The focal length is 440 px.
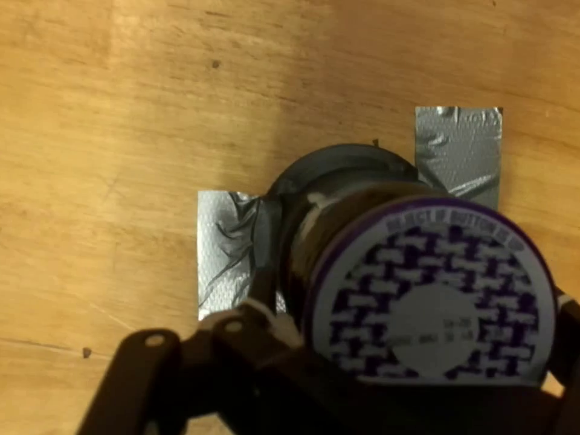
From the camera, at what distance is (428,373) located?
11.2 cm

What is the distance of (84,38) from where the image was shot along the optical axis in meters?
0.227

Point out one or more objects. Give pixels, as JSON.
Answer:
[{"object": "rubber band", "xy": [261, 307]}]

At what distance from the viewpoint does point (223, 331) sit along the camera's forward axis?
113mm

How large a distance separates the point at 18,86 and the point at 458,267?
228 millimetres

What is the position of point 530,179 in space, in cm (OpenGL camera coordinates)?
(13.4, 2.1, -24.1)

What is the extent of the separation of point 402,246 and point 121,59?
0.186m

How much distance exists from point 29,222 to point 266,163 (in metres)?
0.127

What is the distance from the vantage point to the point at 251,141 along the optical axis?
0.770 feet

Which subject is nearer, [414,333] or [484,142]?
[414,333]

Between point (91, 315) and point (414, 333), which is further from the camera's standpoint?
point (91, 315)

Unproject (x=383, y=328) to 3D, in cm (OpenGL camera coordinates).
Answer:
(2.4, -2.8, -11.1)

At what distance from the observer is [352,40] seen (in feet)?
0.750

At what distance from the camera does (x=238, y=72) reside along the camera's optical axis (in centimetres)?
23.0

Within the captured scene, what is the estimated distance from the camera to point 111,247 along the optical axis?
24.2cm

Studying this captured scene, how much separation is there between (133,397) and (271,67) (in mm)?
181

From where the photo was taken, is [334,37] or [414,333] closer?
[414,333]

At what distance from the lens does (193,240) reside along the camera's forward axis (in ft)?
0.792
